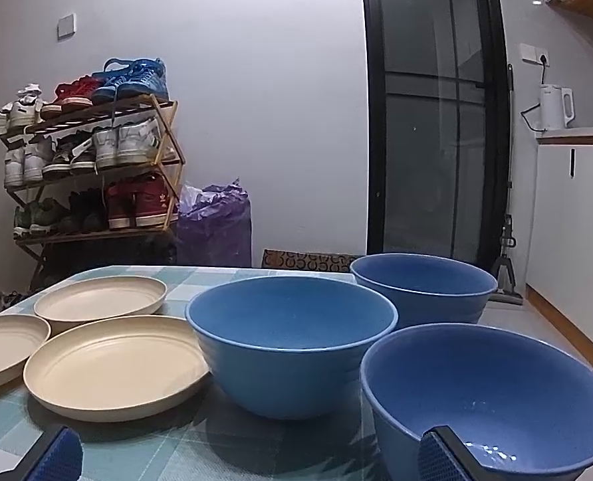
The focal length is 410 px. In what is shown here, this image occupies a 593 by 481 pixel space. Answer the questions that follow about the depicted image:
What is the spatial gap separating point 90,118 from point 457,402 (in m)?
1.44

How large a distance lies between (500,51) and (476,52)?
13.0 cm

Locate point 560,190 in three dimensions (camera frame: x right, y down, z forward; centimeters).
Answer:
(124.1, -29.2, 162.8)

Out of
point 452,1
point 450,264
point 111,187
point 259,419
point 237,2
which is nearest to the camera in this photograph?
point 259,419

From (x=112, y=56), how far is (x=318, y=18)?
804mm

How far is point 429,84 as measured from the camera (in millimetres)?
1916

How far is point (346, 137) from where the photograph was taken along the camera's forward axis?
4.507 feet

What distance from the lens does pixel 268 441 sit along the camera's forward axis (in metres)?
0.28

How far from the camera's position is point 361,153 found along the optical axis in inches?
54.35

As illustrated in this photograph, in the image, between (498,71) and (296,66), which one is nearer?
(296,66)

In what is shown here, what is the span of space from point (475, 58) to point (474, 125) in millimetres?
368

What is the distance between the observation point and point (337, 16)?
1.29 metres

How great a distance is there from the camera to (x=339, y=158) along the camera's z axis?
1390 millimetres

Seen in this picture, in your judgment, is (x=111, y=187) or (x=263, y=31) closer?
(x=111, y=187)

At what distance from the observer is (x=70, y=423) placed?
27.8 centimetres

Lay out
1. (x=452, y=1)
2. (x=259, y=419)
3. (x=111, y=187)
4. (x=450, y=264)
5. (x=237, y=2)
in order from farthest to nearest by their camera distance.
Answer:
1. (x=452, y=1)
2. (x=237, y=2)
3. (x=111, y=187)
4. (x=450, y=264)
5. (x=259, y=419)

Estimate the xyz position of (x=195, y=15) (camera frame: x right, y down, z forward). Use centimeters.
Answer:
(-34.3, -86.7, 134.0)

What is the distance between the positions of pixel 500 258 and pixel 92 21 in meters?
2.20

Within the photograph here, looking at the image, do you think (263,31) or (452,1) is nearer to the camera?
(263,31)

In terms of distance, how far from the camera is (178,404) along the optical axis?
29.8 centimetres

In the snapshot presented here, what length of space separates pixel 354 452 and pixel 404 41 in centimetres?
207.9

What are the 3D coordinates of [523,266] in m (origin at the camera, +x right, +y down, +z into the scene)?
(1.235, 0.085, 1.972)

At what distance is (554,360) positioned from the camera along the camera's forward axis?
24.6 cm
